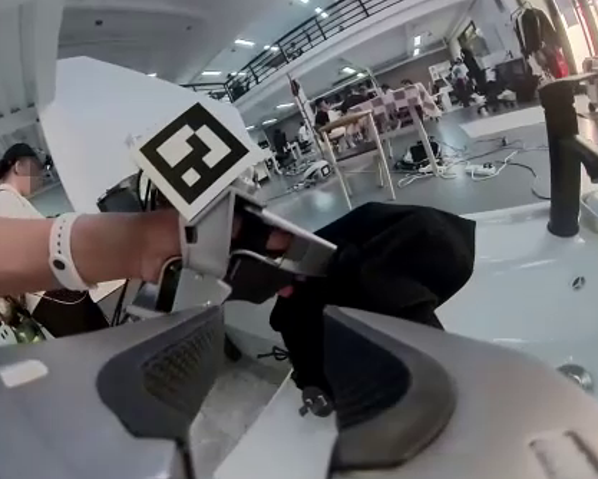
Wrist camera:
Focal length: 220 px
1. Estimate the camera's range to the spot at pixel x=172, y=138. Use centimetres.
10.8
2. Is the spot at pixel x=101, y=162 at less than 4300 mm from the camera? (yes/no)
yes
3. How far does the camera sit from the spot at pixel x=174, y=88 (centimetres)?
313.4
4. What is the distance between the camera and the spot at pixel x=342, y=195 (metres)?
2.169
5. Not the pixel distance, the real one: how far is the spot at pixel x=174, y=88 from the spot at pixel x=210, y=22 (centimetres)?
329.9
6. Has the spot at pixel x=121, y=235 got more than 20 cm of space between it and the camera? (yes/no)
no
